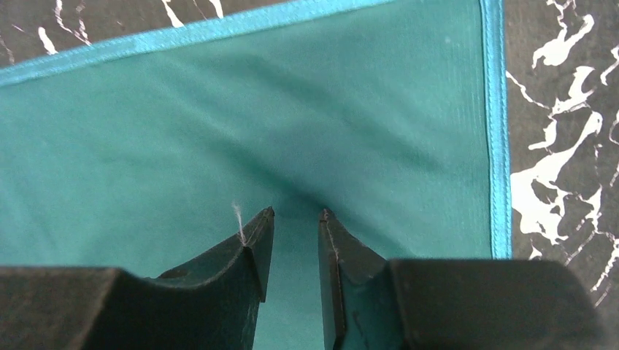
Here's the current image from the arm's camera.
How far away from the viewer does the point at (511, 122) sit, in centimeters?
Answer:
13.2 cm
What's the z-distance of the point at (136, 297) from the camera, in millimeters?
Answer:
37 mm
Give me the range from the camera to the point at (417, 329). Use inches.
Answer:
1.2 in
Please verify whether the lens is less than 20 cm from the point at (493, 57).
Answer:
yes
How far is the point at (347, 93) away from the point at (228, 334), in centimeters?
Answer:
10.4 cm
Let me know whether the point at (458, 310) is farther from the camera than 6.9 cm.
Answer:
no
